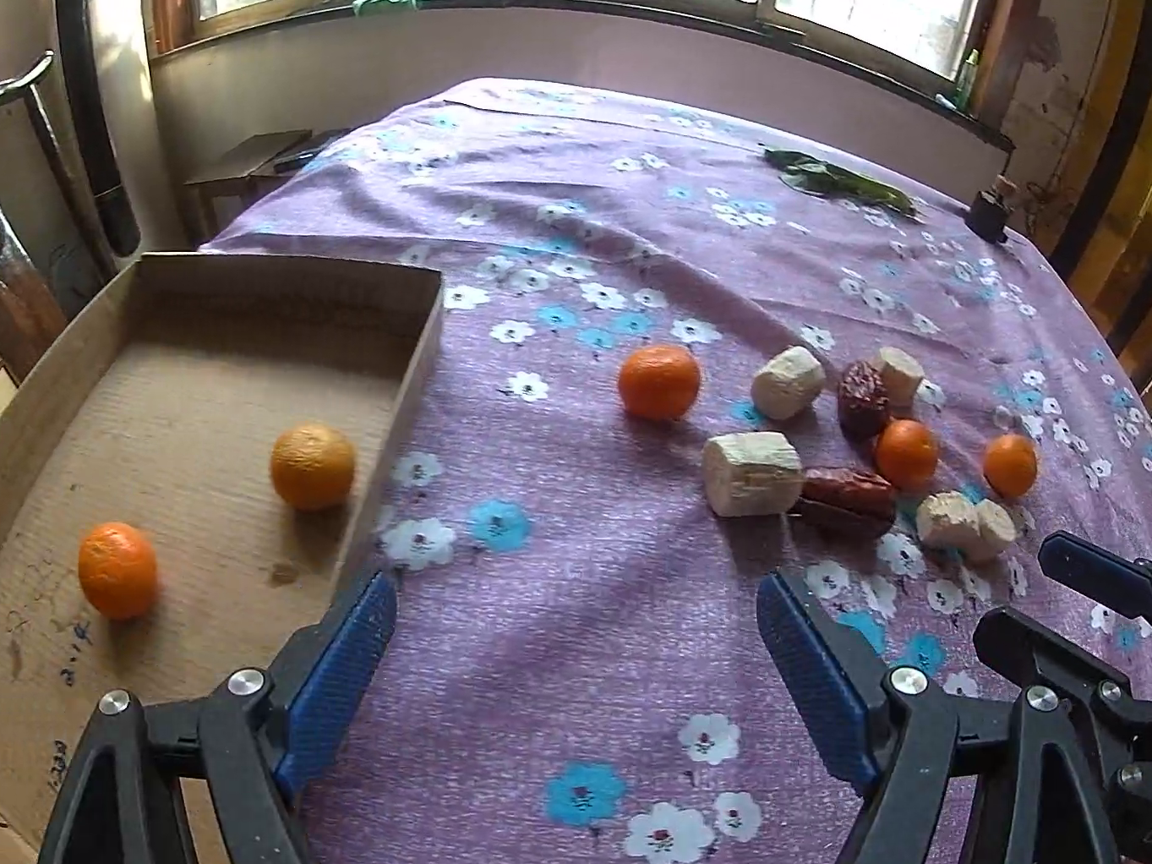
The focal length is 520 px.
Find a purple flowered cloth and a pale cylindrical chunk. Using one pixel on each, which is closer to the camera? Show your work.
Purple flowered cloth: at (581, 762), depth ≈ 13.9 cm
Pale cylindrical chunk: at (755, 475), depth ≈ 18.6 cm
Comparison: 13.9 < 18.6
Closer: purple flowered cloth
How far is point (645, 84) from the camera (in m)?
1.099
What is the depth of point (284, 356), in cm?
22.5
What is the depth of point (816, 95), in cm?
101.5
